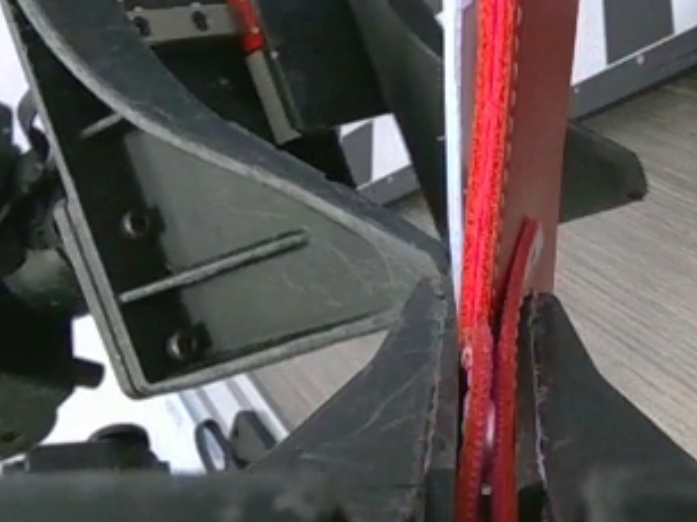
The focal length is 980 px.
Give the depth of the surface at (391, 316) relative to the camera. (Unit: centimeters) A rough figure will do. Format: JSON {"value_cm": 21}
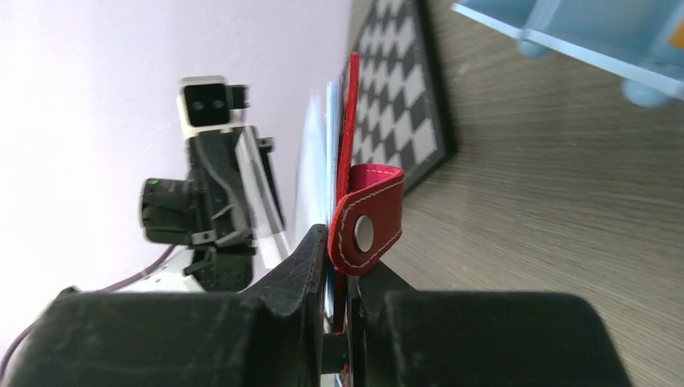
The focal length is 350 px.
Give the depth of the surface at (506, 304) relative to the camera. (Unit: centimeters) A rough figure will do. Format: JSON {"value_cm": 3}
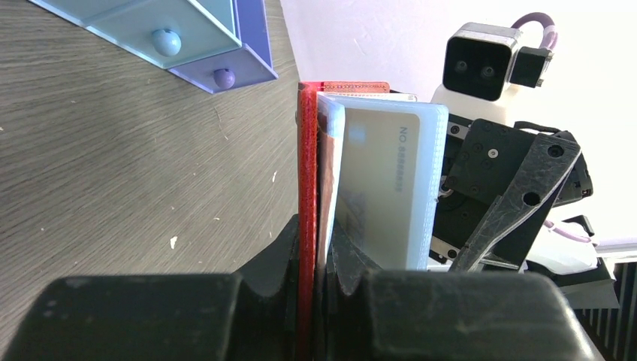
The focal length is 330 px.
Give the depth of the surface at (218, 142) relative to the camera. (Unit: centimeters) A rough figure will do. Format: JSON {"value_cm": 35}
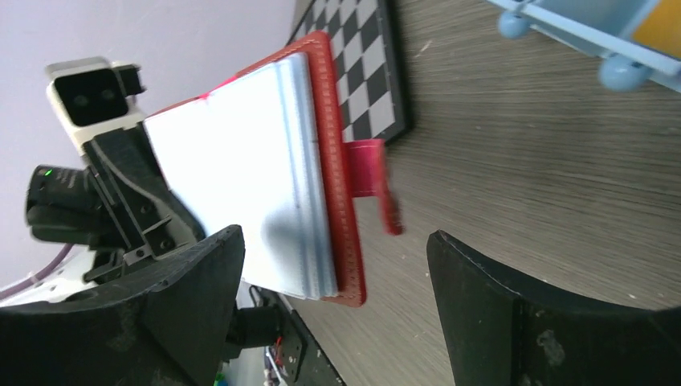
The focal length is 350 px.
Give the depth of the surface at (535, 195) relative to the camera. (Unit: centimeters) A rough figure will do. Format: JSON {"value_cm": 23}
